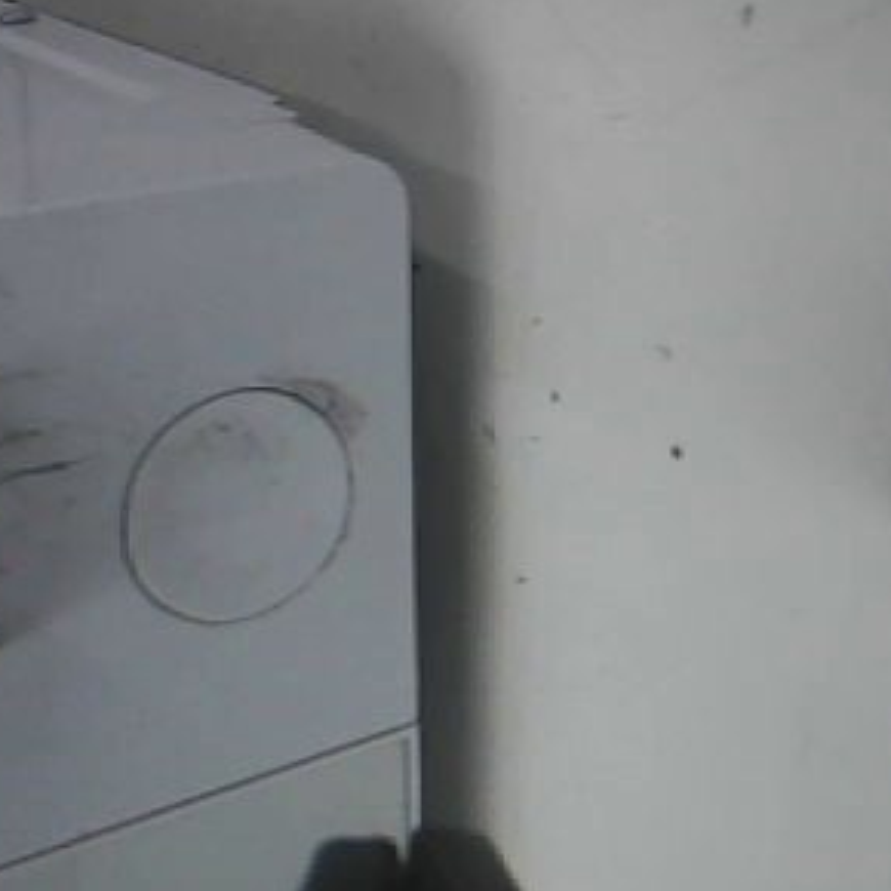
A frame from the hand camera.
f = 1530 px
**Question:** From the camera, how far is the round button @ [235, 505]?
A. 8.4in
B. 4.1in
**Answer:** A

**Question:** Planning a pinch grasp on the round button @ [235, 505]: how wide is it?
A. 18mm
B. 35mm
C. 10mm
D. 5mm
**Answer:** B

